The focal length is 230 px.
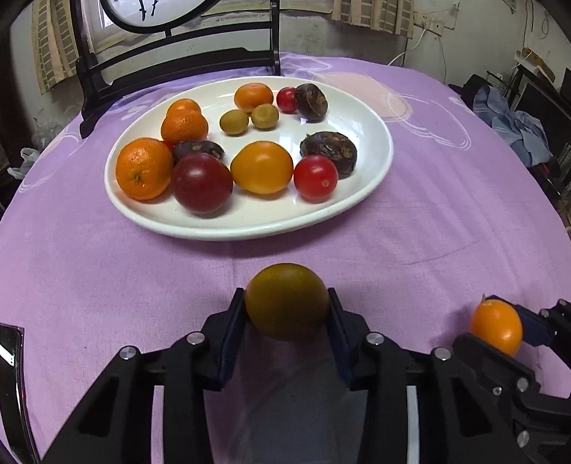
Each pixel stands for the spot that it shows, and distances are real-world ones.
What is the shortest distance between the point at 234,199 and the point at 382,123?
0.148 metres

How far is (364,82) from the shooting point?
0.994ft

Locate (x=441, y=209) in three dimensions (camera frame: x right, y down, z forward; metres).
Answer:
(0.139, -0.021, 0.172)

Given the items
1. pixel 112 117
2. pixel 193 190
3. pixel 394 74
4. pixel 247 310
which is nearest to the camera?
pixel 247 310

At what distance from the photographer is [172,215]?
5.69 inches

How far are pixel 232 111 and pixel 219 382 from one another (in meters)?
0.213

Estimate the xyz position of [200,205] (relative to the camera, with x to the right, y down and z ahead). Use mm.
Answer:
(-51, -16, 133)

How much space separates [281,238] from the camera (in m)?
0.149

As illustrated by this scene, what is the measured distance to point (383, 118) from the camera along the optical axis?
0.828 feet

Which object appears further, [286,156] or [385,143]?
[385,143]

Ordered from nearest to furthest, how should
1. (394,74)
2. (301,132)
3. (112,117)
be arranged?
(301,132), (112,117), (394,74)

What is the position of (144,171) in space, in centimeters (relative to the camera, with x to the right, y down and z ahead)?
(-9.3, -4.1, 12.9)

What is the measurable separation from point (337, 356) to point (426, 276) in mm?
94

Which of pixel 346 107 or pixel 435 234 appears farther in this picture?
pixel 346 107

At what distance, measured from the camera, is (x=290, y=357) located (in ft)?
0.352

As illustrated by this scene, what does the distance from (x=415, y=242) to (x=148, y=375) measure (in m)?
0.177

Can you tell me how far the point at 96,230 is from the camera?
14.8 cm

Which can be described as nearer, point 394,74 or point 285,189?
point 285,189

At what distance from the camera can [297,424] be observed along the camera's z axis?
8.6 centimetres

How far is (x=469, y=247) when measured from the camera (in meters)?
0.149

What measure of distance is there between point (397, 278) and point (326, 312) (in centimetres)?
6.2

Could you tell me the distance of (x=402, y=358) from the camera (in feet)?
0.208

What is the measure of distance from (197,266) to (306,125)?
178 mm
